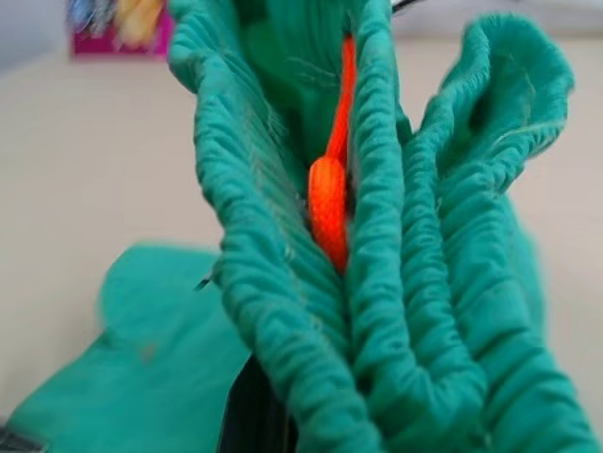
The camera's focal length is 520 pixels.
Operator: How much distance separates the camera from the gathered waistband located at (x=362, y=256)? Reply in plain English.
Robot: The distance between the lens and the gathered waistband located at (x=362, y=256) is 59 mm.
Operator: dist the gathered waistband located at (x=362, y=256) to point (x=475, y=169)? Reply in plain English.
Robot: Measured point to point, the gathered waistband located at (x=362, y=256) and point (x=475, y=169) are 22 mm apart.
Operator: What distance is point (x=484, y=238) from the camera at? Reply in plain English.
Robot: Point (x=484, y=238) has a depth from the camera of 59 mm.
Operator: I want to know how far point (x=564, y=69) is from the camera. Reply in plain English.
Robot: From where the picture was taken, point (x=564, y=69) is about 80 mm away.
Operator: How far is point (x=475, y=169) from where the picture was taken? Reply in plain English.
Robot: The camera is separated from point (x=475, y=169) by 68 mm.
